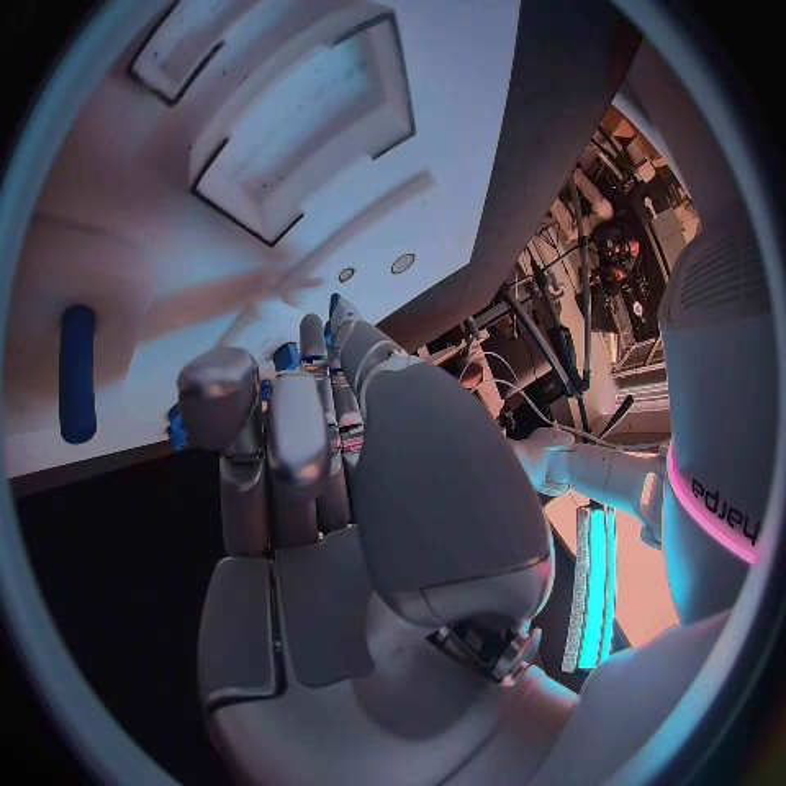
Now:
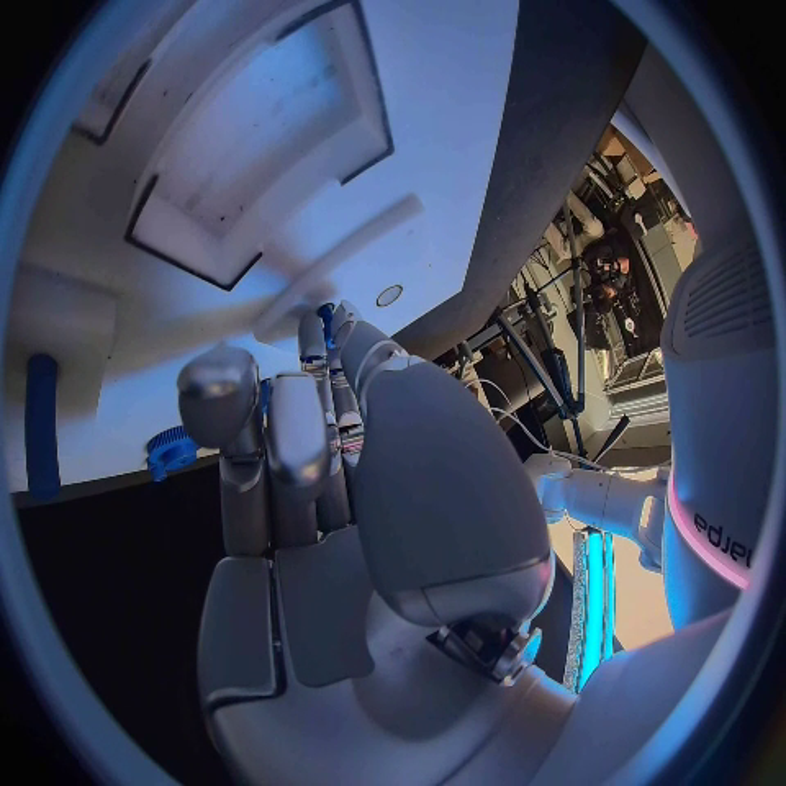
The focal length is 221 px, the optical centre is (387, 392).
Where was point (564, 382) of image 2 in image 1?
[570, 359]
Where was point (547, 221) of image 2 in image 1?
[552, 198]
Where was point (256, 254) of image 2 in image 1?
[298, 215]
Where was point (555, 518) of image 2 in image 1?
[559, 491]
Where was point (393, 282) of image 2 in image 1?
[407, 251]
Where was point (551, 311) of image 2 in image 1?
[558, 291]
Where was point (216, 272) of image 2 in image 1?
[262, 229]
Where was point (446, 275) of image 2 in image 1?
[455, 248]
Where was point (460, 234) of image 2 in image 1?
[469, 208]
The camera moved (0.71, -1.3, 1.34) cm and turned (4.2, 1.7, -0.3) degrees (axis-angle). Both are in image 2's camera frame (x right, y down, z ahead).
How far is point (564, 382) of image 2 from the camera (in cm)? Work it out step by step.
In image 1: (570, 359)
Lens distortion: too large to triangulate
Depth ~ 55.1 cm
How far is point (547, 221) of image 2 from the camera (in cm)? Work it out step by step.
In image 1: (552, 198)
Lens distortion: too large to triangulate
Depth ~ 18.8 cm
